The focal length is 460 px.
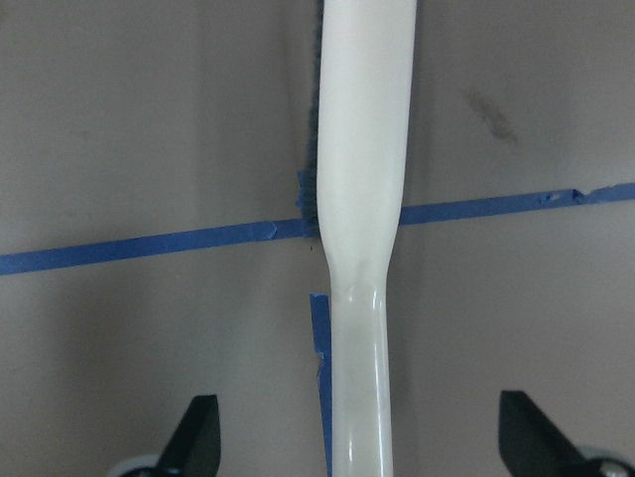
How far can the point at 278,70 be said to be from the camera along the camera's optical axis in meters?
0.23

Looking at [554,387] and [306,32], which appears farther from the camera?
[554,387]

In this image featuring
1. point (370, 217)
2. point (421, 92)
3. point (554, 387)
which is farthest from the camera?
point (554, 387)

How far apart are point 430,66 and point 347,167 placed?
0.301 feet

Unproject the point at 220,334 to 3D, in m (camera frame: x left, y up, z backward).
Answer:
(0.055, -0.051, -0.244)

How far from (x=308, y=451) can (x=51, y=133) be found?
0.682 ft

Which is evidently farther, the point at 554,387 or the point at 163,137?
the point at 554,387

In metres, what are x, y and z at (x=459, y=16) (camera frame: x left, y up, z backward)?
(-0.069, 0.113, -0.237)

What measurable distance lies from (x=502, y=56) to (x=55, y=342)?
10.75 inches

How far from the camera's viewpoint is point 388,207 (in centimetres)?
19.3

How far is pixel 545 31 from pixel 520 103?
0.128ft

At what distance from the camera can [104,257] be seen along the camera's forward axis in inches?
8.93

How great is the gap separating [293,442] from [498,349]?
125 millimetres

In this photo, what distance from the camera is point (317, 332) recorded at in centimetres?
24.3

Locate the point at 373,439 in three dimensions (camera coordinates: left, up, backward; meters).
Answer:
(-0.021, -0.088, -0.203)

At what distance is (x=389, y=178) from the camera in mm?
191

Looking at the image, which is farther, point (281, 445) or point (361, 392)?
point (281, 445)

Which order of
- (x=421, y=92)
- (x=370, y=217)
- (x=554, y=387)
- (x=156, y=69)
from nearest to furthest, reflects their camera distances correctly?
(x=370, y=217)
(x=156, y=69)
(x=421, y=92)
(x=554, y=387)

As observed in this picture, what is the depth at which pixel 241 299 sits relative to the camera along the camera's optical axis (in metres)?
0.24

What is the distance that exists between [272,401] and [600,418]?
0.19 metres

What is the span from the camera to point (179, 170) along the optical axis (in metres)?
0.23

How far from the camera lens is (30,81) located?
213mm

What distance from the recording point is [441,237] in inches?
9.63
